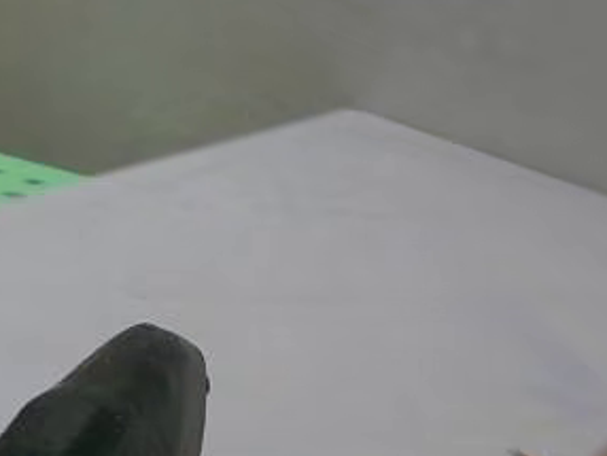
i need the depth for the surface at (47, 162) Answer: about 987 mm
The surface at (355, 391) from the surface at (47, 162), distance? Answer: about 750 mm
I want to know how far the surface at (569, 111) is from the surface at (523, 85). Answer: about 51 mm
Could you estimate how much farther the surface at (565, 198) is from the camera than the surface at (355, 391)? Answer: about 470 mm
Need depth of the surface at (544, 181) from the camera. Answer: about 798 mm
